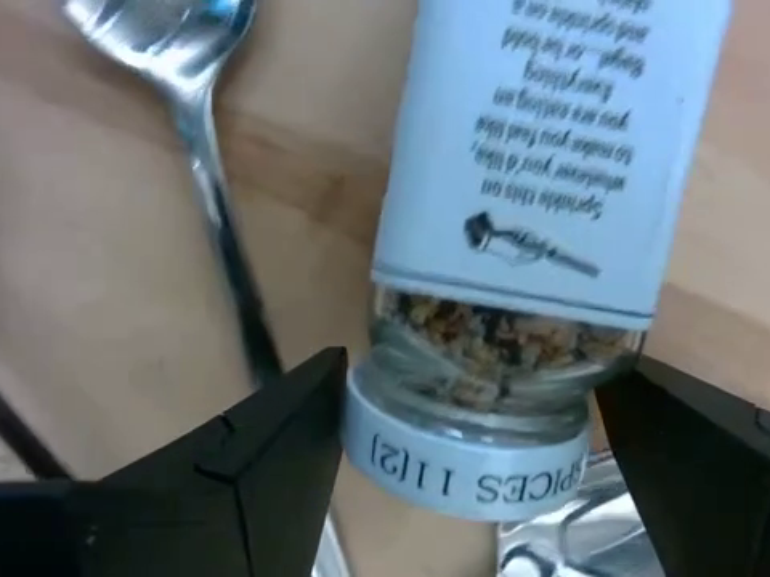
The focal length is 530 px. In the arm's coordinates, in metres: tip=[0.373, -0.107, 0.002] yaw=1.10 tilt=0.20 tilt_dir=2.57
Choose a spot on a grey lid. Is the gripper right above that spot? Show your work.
Grey lid: at (469, 465)
Going straight down, the gripper lands at: (485, 375)
Error right in the picture ~ -0.006 m
Error up in the picture ~ -0.003 m
Picture right, in the arm's axes = (cos(yaw), sin(yaw)) = (cos(1.10), sin(1.10)) = (0.454, 0.891)
Picture up, in the arm's axes = (-sin(yaw), cos(yaw)) = (-0.891, 0.454)
Move = error right * picture right + error up * picture up = -0.006 * (0.454, 0.891) + (-0.003) * (-0.891, 0.454) = (0.000, -0.007) m
New position = tip + move = (0.373, -0.107) + (0.000, -0.007) = (0.373, -0.114) m
Length of the move = sqrt(0.000**2 + (-0.007)**2) = 0.007 m
Lined up (within 0.02 m)? 0.007 < 0.02, so yes
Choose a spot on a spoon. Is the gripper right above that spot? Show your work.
Spoon: at (198, 96)
Going straight down, the gripper lands at: (485, 375)
Error right in the picture ~ -0.056 m
Error up in the picture ~ 0.056 m
Picture right, in the arm's axes = (cos(yaw), sin(yaw)) = (cos(1.10), sin(1.10)) = (0.454, 0.891)
Picture up, in the arm's axes = (-sin(yaw), cos(yaw)) = (-0.891, 0.454)
Move = error right * picture right + error up * picture up = -0.056 * (0.454, 0.891) + 0.056 * (-0.891, 0.454) = (-0.075, -0.024) m
New position = tip + move = (0.373, -0.107) + (-0.075, -0.024) = (0.298, -0.131) m
Length of the move = sqrt((-0.075)**2 + (-0.024)**2) = 0.079 m
Lined up (within 0.02 m)? 0.079 >= 0.02, so no
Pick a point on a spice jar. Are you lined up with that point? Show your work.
Spice jar: at (541, 191)
Going straight down, the gripper lands at: (485, 375)
Error right in the picture ~ 0.002 m
Error up in the picture ~ 0.037 m
Picture right, in the arm's axes = (cos(yaw), sin(yaw)) = (cos(1.10), sin(1.10)) = (0.454, 0.891)
Picture up, in the arm's axes = (-sin(yaw), cos(yaw)) = (-0.891, 0.454)
Move = error right * picture right + error up * picture up = 0.002 * (0.454, 0.891) + 0.037 * (-0.891, 0.454) = (-0.032, 0.019) m
New position = tip + move = (0.373, -0.107) + (-0.032, 0.019) = (0.341, -0.088) m
Length of the move = sqrt((-0.032)**2 + 0.019**2) = 0.037 m
Lined up (within 0.02 m)? 0.037 >= 0.02, so no
